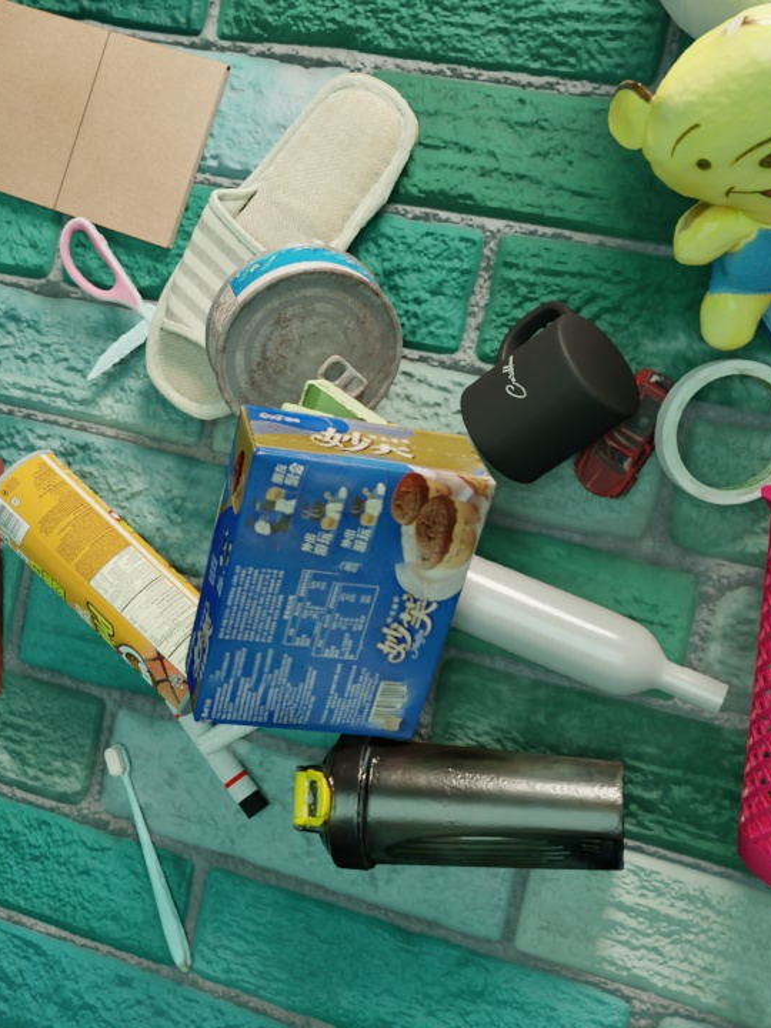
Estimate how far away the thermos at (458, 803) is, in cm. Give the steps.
Opposite edges: (294, 805), (623, 805)
True span across the view ≈ 22.4 cm
Span in the image = 623 − 294 = 329 px
Focal length ≈ 1310 px
Depth = focal length × true span / span in the image = 1310 × 22.4 / 329 = 89.2 cm
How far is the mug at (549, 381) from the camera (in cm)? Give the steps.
Opposite edges: (471, 441), (613, 343)
True span across the view ≈ 11.4 cm
Span in the image = √((613 − 471)² + (441 − 343)²) = 173 px
Depth = focal length × true span / span in the image = 1310 × 11.4 / 173 = 86.3 cm
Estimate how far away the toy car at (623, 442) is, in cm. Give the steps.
Opposite edges: (670, 378), (588, 491)
True span across the view ≈ 9.3 cm
Span in the image = √((670 − 588)² + (491 − 378)²) = 140 px
Depth = focal length × true span / span in the image = 1310 × 9.3 / 140 = 87.0 cm
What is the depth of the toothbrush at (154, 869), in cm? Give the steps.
Opposite edges: (112, 746), (184, 972)
True span across the view ≈ 18.2 cm
Span in the image = √((184 − 112)² + (972 − 746)²) = 237 px
Depth = focal length × true span / span in the image = 1310 × 18.2 / 237 = 100.6 cm
